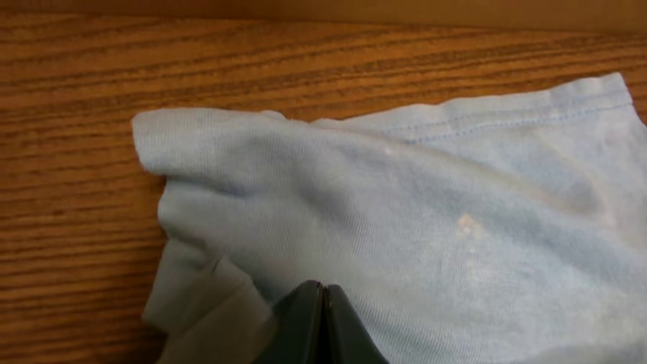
The spot at pixel <18, 59> lies at roughly 12.1 cm from the camera.
From where the picture was taken, the spot at pixel <471, 191> is about 11.4 cm away.
The spot at pixel <80, 162> lies at roughly 10.9 cm from the camera.
